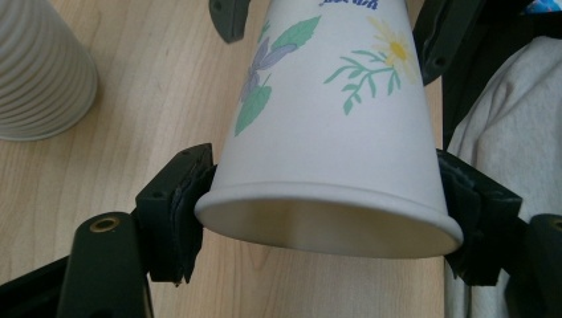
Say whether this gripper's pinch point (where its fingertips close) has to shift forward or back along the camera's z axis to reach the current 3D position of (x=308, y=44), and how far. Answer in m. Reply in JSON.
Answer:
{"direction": "back", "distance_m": 0.044}

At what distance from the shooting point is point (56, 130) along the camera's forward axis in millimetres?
164

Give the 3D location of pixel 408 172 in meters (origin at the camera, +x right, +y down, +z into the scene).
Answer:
(0.026, 0.003, 0.058)

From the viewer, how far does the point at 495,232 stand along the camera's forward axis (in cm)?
6.7

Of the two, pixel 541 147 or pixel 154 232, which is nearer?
pixel 154 232

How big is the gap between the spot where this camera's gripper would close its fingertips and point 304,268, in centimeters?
9.1

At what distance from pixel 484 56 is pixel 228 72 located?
0.222 meters

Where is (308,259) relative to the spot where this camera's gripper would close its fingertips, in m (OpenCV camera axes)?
(0.007, 0.060, 0.066)

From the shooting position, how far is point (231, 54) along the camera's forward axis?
19.9 centimetres

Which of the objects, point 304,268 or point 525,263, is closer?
point 525,263

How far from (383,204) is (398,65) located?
0.119 feet

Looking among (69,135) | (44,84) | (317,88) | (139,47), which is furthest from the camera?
(139,47)

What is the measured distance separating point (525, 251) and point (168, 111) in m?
0.180

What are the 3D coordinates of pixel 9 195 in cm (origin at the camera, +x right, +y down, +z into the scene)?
(-14.8, 2.0, 15.6)

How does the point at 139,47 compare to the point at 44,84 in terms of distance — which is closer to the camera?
the point at 44,84

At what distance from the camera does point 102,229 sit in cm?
6.5

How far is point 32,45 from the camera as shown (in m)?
0.121

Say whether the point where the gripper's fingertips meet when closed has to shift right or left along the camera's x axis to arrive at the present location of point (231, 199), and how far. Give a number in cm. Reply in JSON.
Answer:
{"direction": "left", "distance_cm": 2.0}

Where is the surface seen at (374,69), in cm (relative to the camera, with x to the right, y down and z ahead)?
(2.1, -2.0, 6.4)

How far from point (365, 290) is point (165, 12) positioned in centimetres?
22.8

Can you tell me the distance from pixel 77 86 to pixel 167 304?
13.0 cm

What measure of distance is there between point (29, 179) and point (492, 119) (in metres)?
0.312

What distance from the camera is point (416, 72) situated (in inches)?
2.93

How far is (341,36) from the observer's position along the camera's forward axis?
67 mm

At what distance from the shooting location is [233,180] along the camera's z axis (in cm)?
6.2

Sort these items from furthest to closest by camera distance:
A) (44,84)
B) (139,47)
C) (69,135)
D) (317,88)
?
(139,47), (69,135), (44,84), (317,88)

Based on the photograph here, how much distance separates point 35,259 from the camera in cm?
15.1
